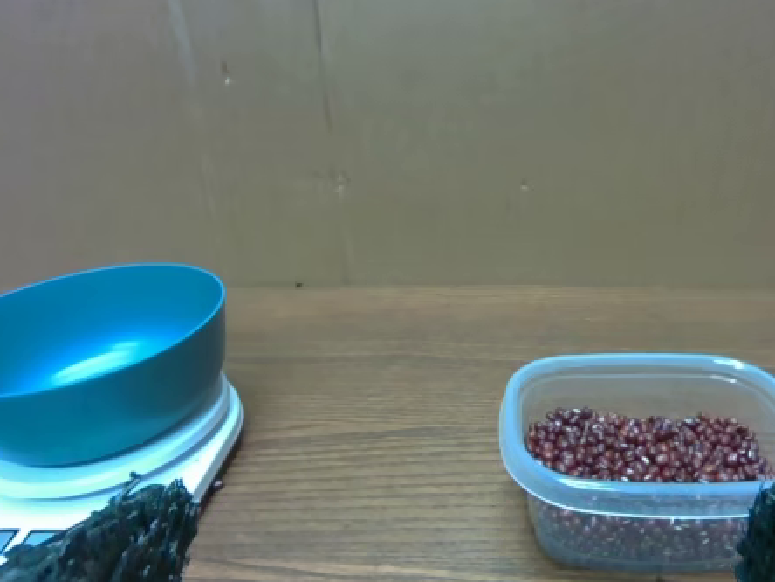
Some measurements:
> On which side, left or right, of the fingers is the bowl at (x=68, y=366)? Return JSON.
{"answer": "left"}
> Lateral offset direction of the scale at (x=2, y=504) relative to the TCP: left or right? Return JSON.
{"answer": "left"}
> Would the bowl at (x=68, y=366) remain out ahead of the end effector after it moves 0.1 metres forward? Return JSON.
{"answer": true}
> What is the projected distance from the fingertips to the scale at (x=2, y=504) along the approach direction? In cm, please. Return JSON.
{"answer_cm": 16.8}
